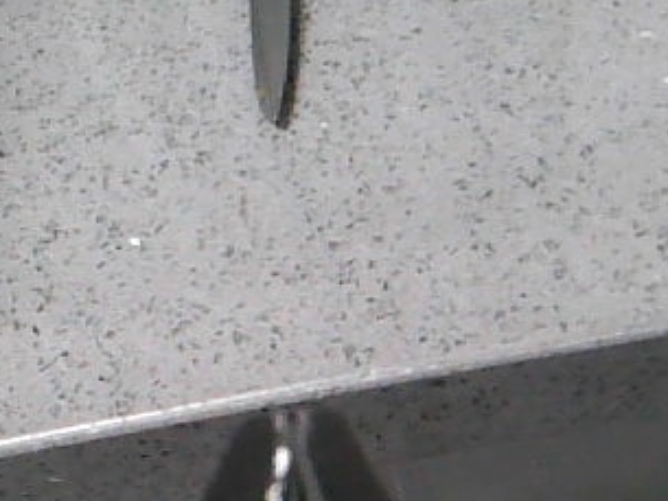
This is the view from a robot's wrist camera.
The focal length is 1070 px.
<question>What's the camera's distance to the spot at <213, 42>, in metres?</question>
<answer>Its depth is about 0.318 metres.</answer>
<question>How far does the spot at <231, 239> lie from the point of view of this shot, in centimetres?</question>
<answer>I'd estimate 26.9 centimetres.</answer>
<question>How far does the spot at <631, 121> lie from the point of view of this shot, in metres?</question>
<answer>0.271 metres.</answer>
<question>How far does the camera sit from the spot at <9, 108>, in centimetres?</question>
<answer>It's about 31.4 centimetres away.</answer>
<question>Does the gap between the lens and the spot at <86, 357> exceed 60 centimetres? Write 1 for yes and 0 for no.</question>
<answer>0</answer>
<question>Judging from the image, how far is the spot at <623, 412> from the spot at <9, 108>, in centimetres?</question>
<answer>They're about 19.1 centimetres apart.</answer>
